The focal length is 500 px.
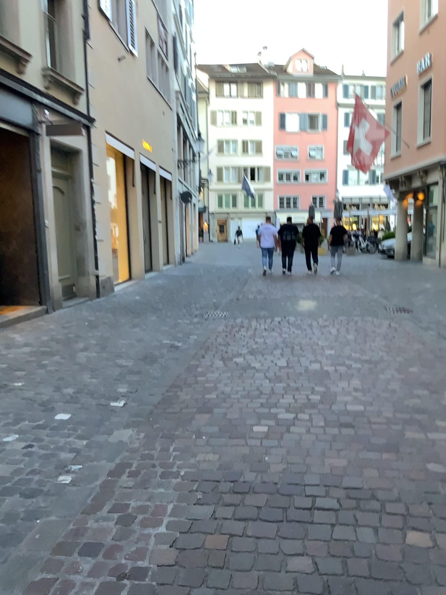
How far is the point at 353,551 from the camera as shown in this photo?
6.33 feet

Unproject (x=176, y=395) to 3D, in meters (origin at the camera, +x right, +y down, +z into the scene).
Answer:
(-0.36, 0.83, 3.95)

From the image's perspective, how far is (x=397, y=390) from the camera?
384 centimetres

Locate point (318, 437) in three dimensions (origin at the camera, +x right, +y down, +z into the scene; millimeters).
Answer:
(582, 882, 3010)

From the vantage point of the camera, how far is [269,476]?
8.32 ft

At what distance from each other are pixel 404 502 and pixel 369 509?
182 millimetres

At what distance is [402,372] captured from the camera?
434cm

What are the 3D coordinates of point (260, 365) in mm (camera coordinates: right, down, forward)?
(362, 702, 4727)

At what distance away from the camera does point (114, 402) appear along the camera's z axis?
3807 mm

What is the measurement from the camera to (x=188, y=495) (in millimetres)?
2387

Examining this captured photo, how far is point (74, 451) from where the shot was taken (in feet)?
9.71

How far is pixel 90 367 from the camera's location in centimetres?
472

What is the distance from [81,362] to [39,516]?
2664mm

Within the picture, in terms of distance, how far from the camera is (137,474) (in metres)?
2.64

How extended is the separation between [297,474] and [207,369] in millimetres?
2178

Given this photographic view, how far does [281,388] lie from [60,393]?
1774 millimetres

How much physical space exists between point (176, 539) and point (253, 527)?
0.32m
